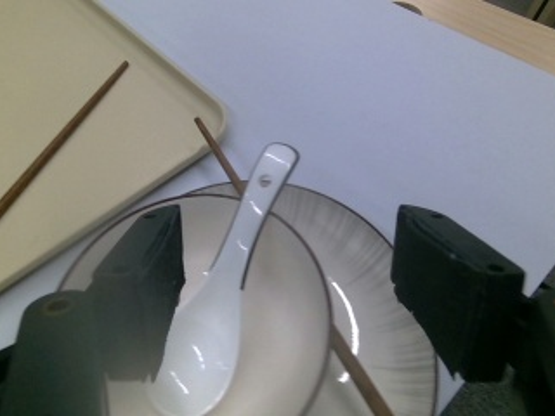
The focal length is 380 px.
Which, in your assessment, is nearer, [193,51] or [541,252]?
[541,252]

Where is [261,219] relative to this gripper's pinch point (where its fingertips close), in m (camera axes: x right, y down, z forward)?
(-0.009, -0.001, 0.053)

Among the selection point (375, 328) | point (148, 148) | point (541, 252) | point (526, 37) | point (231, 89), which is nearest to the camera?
point (375, 328)

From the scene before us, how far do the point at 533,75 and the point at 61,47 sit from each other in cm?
43.3

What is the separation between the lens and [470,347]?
0.07 meters

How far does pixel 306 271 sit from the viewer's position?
16.1cm

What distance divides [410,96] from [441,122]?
0.115ft

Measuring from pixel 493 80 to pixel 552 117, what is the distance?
5.4 cm

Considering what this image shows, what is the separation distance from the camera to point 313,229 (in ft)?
0.75

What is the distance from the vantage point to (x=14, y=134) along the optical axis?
295 millimetres

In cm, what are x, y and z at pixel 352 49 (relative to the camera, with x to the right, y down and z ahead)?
(6.9, -14.7, 35.2)

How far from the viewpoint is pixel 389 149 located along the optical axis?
28.6 centimetres

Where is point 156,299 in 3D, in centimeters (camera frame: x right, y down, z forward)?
(-2.6, 2.0, 7.9)

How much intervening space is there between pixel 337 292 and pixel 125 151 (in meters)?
0.19

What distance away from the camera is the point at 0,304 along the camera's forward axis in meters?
0.22

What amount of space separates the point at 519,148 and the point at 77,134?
13.37 inches

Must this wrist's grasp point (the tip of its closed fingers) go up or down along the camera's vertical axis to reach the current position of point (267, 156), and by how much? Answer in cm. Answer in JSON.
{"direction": "up", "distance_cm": 3.0}

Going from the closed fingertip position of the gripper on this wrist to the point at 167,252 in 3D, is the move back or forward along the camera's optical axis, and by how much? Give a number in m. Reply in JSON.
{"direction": "back", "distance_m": 0.027}

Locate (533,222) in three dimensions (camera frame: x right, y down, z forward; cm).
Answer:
(16.5, 1.0, 25.3)

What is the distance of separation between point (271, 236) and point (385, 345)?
87 millimetres

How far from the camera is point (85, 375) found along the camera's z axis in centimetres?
5.0

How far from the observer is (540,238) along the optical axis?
24.7 centimetres

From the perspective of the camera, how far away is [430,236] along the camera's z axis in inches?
3.32

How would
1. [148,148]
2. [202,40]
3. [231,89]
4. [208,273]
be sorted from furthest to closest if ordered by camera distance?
[202,40], [231,89], [148,148], [208,273]

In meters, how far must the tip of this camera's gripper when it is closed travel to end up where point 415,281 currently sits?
0.04

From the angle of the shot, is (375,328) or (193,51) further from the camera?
(193,51)

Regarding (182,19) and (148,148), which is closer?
(148,148)
